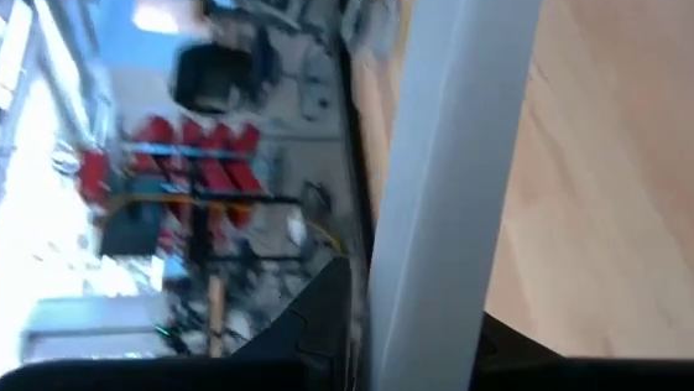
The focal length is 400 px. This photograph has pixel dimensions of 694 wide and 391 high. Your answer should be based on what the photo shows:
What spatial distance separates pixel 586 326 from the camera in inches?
8.44

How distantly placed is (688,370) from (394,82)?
1.322ft

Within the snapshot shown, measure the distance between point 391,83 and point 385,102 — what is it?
0.022m

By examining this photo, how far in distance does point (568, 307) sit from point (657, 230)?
65mm

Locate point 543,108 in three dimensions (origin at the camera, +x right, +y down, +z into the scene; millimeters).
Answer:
(127, -56, 259)

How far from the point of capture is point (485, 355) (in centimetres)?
5.8

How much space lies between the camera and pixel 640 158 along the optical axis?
0.197 metres

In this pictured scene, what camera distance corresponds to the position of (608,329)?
0.667ft

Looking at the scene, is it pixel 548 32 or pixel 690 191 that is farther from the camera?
pixel 548 32

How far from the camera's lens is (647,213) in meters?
0.191

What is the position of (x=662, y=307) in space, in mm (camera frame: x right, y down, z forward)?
(144, 51, 180)

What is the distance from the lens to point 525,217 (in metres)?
0.264

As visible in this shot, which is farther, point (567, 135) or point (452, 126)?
point (567, 135)

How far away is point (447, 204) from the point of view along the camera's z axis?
5.6 cm

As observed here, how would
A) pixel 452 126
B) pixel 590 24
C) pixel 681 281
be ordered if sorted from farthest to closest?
pixel 590 24 → pixel 681 281 → pixel 452 126

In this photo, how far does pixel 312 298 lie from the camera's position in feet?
0.254

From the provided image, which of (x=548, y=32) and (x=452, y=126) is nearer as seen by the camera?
(x=452, y=126)

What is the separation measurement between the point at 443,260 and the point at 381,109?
400 millimetres

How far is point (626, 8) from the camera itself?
0.210m

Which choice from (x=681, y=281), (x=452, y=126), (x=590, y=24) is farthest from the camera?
(x=590, y=24)

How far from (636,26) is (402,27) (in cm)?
23.2

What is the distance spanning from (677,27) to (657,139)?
0.051 m

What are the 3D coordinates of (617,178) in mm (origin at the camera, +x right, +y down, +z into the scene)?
(140, -9, 207)
